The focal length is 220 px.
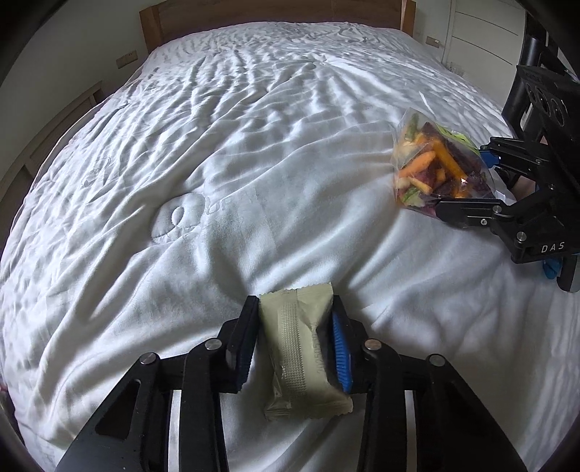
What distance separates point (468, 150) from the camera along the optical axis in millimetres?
103

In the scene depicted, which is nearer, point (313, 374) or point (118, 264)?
point (313, 374)

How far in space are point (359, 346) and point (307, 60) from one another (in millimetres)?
589

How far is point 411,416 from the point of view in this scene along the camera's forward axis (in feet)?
0.236

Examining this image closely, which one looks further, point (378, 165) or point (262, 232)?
point (378, 165)

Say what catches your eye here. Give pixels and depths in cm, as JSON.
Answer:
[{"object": "beige snack packet", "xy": [303, 358], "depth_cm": 8.6}]

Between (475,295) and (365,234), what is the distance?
0.295 feet

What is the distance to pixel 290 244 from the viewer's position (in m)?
0.121

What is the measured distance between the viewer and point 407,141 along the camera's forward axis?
5.05 inches

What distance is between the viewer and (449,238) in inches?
4.99

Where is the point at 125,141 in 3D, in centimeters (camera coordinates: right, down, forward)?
(-22.6, -14.1, 21.7)

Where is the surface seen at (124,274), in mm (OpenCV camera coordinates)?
(-107, 19, 114)

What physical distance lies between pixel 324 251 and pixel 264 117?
0.190m

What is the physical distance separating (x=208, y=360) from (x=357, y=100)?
326mm

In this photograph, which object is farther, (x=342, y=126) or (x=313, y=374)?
(x=342, y=126)

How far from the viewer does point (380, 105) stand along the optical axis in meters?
0.238

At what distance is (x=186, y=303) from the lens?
102mm

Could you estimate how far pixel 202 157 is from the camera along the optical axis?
17.6 cm
